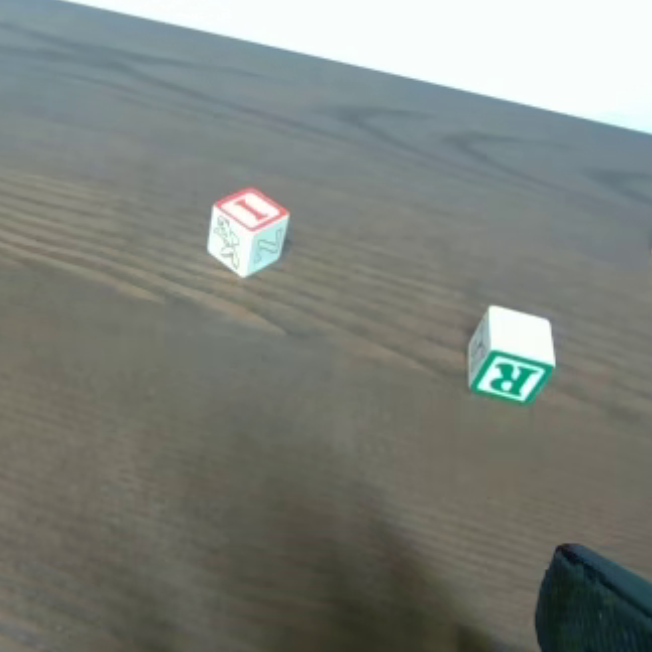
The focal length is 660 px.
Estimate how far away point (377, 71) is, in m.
0.56
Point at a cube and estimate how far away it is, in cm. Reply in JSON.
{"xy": [250, 220], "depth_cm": 33.3}
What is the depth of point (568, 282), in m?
0.38
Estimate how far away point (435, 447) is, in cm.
28.6
